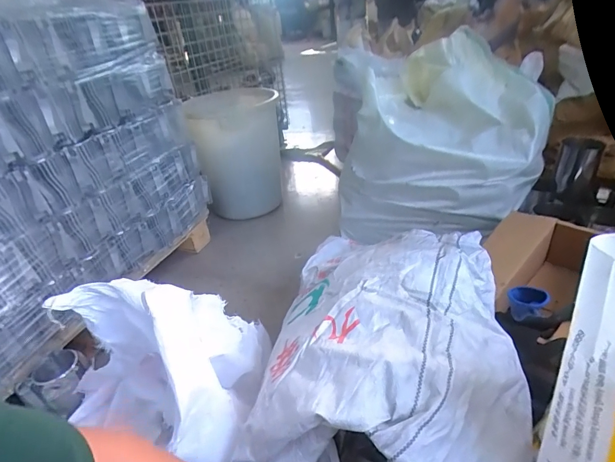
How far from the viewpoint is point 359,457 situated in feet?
2.05

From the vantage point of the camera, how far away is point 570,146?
117.8cm

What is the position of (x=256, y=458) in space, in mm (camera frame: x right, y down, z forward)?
(-76, 335, 553)

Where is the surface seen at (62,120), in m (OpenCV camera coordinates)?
(-0.621, -0.279, 0.952)

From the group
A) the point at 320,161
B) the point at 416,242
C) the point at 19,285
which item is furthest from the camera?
the point at 320,161

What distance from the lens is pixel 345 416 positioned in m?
0.47

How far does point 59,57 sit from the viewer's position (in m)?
0.93

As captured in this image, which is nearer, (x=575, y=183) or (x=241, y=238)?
(x=575, y=183)

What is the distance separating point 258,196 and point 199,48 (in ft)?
2.40

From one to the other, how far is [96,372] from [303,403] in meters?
0.58

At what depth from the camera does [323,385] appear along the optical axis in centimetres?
51.8

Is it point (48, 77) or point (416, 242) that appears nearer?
point (416, 242)

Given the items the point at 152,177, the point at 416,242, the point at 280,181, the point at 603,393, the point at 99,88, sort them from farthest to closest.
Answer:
1. the point at 280,181
2. the point at 152,177
3. the point at 99,88
4. the point at 416,242
5. the point at 603,393

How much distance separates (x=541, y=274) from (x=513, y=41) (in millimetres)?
1077

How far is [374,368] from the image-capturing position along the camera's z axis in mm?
498

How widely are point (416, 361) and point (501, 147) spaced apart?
70.2 cm

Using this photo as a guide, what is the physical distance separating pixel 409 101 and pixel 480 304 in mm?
689

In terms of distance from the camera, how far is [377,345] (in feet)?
1.74

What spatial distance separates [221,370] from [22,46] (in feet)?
2.77

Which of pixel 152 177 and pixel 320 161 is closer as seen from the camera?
pixel 152 177

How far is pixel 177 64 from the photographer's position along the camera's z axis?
7.104 feet

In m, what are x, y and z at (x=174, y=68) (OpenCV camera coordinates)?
(-0.811, -0.985, 2.279)

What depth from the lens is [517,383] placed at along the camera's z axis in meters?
0.56
